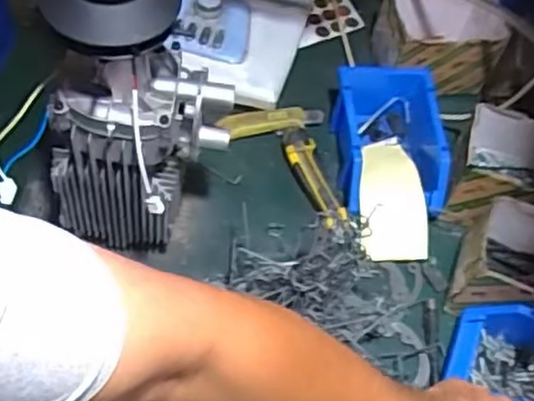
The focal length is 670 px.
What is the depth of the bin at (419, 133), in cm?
81.0
